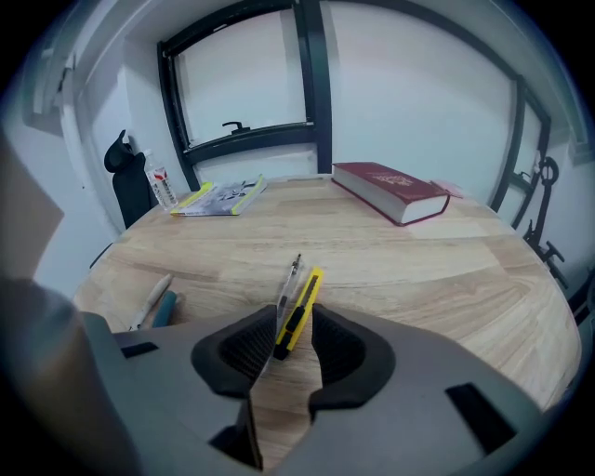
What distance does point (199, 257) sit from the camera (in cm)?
20.3

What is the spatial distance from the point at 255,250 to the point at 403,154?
977 mm

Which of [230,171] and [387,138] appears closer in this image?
[387,138]

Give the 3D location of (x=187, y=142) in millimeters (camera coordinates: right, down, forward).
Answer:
(-725, -624, 700)

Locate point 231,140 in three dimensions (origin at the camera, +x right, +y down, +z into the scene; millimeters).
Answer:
(-380, -563, 699)

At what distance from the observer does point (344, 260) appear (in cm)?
17.4

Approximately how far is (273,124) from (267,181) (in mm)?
476

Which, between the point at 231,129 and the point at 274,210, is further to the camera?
the point at 231,129

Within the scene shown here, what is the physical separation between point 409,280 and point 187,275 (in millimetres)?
302

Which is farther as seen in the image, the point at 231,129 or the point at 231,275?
the point at 231,129

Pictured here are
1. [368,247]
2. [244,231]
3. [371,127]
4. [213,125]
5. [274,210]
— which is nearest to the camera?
[368,247]

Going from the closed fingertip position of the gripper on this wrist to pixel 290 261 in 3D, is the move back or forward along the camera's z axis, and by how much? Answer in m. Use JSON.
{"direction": "forward", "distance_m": 0.076}

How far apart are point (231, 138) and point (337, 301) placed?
3.098 feet

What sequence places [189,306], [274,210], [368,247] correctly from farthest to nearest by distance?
[274,210] > [368,247] > [189,306]

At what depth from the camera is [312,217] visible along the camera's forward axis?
0.262 metres

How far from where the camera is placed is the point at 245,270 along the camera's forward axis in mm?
178

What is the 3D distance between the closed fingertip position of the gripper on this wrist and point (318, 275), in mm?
60

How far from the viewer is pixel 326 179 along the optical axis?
434 millimetres

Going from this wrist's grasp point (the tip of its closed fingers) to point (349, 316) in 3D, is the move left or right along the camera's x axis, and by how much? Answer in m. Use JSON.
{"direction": "right", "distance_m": 0.043}

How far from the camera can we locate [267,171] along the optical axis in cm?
84.2

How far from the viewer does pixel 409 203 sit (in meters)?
0.187

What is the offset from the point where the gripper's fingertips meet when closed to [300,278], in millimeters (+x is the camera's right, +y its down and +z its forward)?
(14, -2, 54)

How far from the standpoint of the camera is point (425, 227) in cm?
20.6

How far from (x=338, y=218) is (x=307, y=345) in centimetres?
20.9

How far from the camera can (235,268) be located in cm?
18.1

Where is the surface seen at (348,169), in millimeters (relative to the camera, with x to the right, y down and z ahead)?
(139, -171, 332)

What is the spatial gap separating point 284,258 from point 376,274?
4.65 inches
